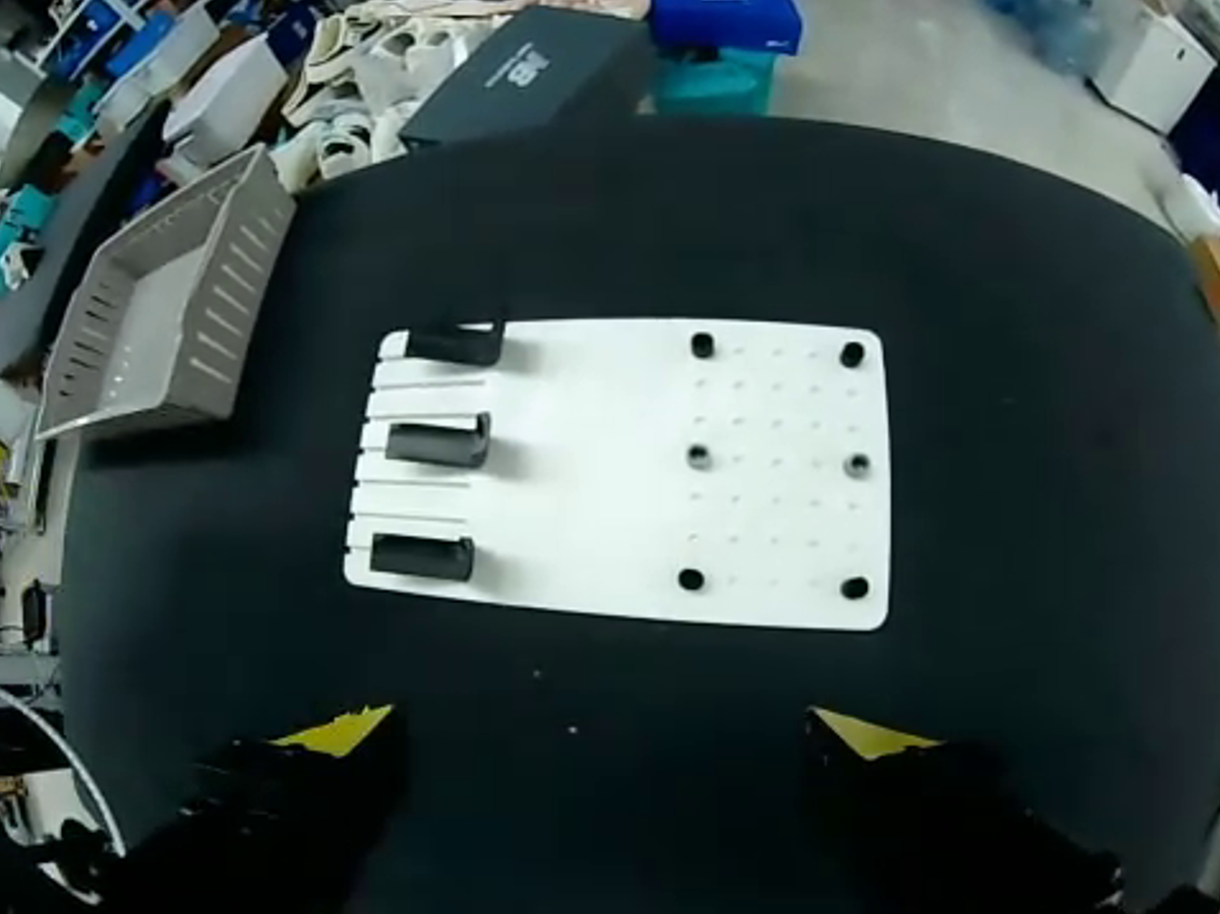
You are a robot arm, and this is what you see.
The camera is 10.6 inches above the table.
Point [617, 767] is 0.0 inches above the table.
